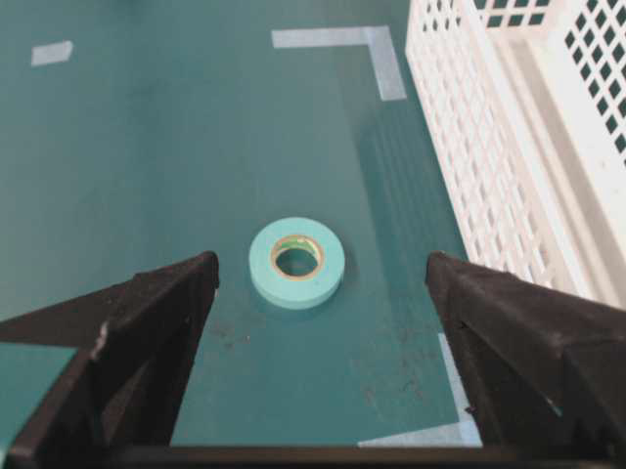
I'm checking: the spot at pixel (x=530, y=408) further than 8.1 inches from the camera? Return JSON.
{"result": false}
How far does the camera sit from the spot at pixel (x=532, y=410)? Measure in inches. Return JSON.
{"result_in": 4.7}
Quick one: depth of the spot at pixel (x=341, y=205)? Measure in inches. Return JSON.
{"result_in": 15.3}
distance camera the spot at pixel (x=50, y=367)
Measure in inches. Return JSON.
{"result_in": 3.2}
